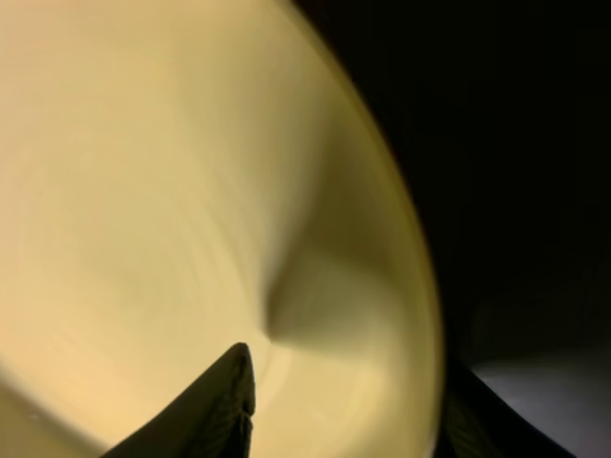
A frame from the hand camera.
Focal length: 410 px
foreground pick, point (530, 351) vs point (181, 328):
Point (530, 351)
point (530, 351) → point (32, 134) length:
5.4 inches
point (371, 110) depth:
3.2 inches
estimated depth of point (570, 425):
3.5 inches
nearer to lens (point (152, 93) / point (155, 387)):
Point (152, 93)
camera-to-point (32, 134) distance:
4.5 inches
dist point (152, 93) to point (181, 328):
2.5 inches
